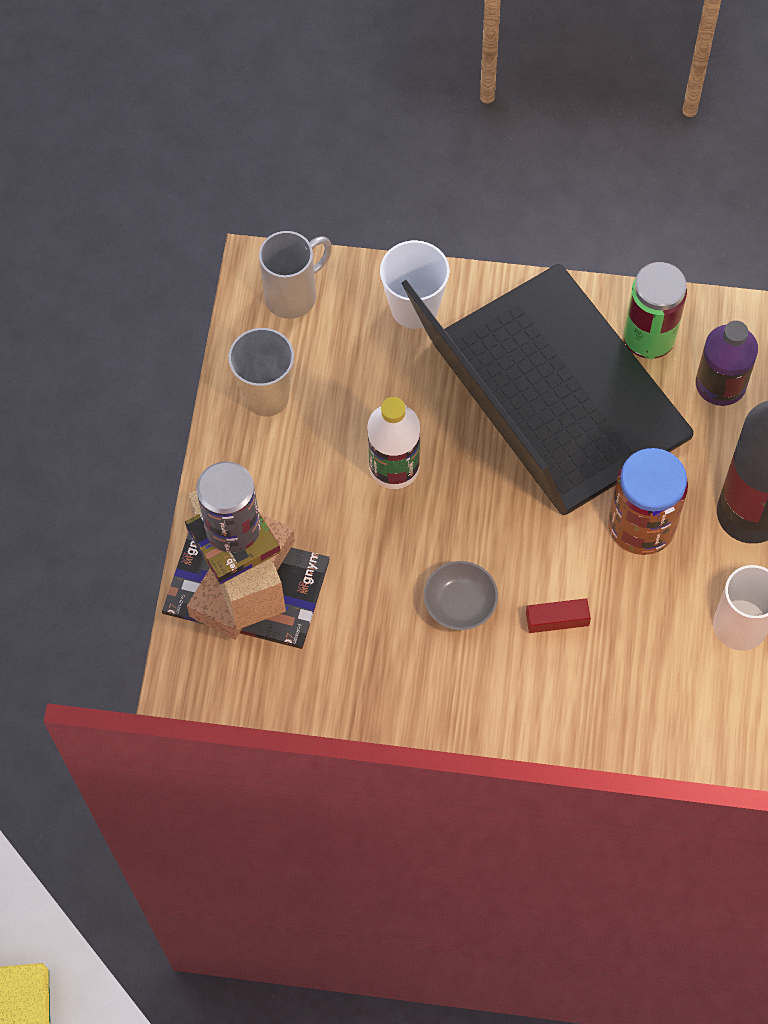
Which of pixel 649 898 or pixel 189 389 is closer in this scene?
pixel 649 898

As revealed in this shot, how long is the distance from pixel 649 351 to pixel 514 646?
1.467 ft

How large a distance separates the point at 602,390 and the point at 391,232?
1.126 meters

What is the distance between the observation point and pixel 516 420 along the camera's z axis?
8.813 ft

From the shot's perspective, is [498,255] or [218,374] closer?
[218,374]

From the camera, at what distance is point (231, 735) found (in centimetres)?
206.3

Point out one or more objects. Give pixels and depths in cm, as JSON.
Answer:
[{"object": "bottle", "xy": [394, 444], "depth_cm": 255.1}, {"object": "mug", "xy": [290, 272], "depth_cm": 278.8}]

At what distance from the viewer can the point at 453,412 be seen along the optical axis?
2707mm

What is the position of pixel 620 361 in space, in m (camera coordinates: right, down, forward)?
(0.314, -0.200, 2.721)

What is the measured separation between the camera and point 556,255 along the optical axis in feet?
12.185

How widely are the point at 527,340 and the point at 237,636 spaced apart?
56.2cm

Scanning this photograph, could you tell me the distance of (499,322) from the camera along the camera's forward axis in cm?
274.8

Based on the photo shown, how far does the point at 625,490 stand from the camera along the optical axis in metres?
2.497

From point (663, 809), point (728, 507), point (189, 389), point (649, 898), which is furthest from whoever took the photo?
point (189, 389)

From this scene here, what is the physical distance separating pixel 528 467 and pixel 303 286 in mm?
385

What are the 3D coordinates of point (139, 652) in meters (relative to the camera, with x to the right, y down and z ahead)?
(-0.407, 0.234, 3.412)

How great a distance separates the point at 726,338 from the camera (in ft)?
8.502

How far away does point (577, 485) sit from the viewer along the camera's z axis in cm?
264.8
